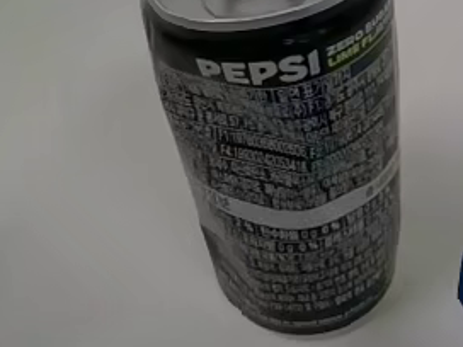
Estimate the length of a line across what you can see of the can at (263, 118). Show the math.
True size ≈ 5.0 cm
Endpoints: (172, 130), (397, 101)
Apparent size = √((397 - 172)² + (130 - 101)²) = 227 px
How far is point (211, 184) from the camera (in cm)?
15.4
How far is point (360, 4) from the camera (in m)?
0.125
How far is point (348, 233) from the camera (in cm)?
15.6
